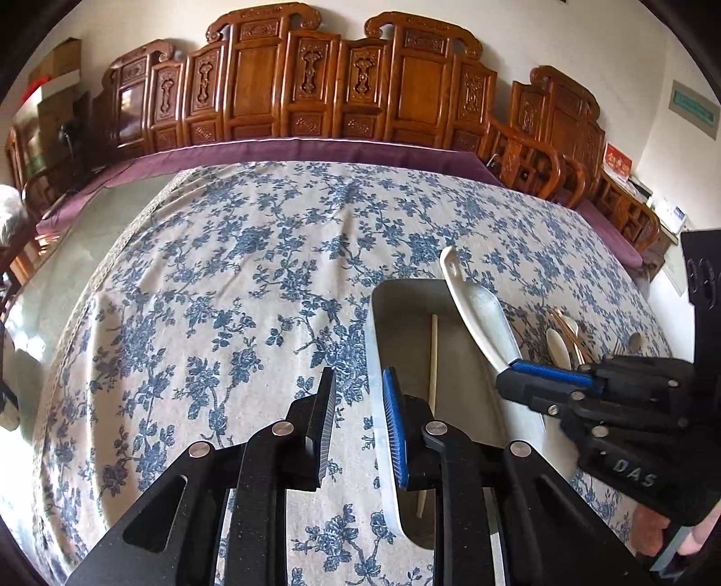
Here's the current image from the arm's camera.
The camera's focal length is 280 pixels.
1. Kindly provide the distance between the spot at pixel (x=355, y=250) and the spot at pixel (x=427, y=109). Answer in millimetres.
1014 millimetres
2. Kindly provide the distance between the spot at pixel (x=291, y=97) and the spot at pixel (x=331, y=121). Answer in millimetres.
210 millimetres
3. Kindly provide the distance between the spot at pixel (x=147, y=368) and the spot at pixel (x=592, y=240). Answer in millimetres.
876 millimetres
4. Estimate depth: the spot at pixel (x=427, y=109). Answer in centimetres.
93.5 centimetres
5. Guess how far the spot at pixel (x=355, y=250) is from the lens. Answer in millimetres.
341 millimetres
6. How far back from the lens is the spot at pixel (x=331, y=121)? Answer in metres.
0.962 metres
